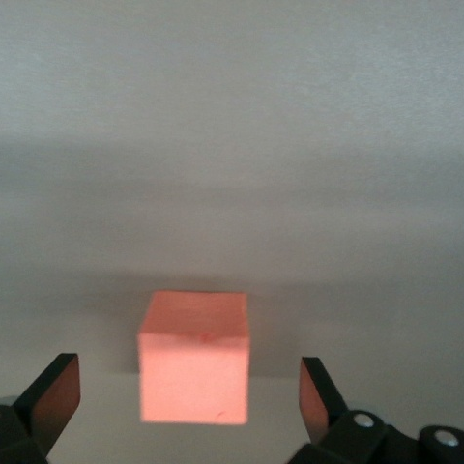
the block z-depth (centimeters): 21
